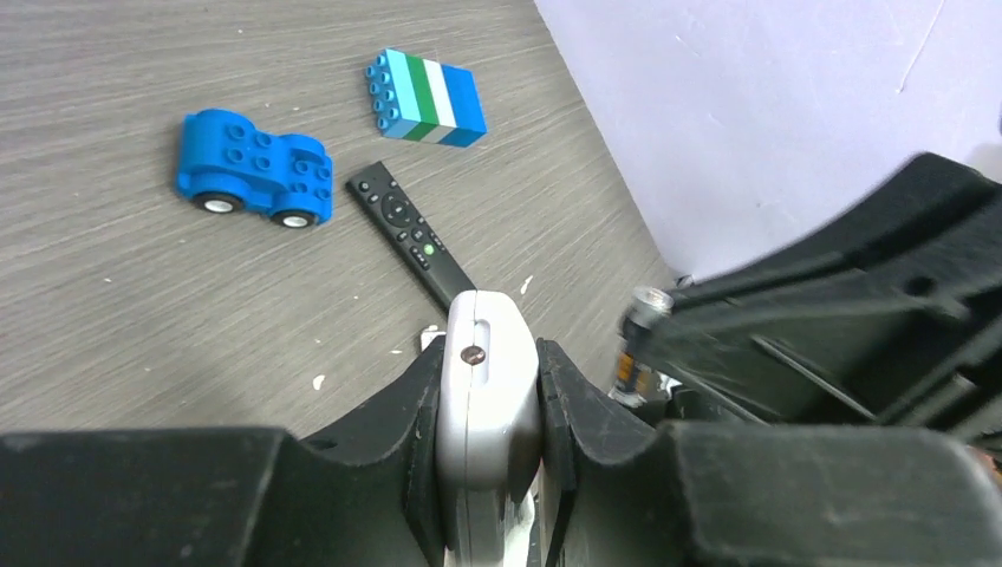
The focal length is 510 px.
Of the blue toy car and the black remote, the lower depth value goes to the blue toy car.
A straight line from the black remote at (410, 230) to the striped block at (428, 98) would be 0.120 m long.
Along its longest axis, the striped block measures 0.104 m.
